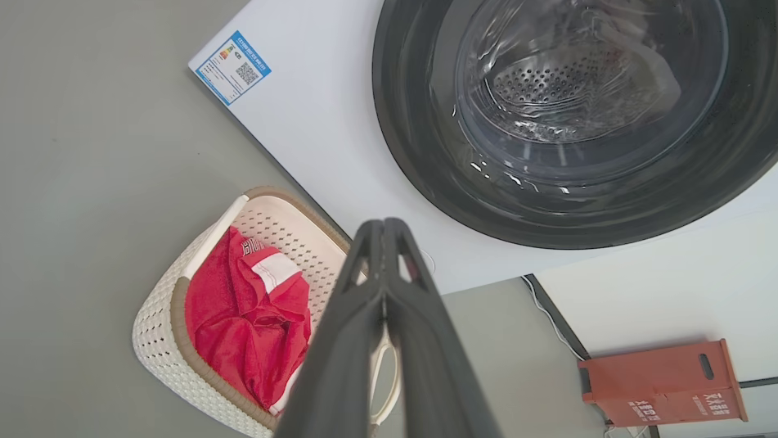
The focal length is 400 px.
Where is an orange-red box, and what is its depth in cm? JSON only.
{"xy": [672, 385], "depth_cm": 177.6}
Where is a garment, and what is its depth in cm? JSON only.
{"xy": [249, 291], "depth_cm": 49.6}
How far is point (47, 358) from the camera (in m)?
0.381
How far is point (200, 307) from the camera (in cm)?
46.5
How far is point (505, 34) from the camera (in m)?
0.510
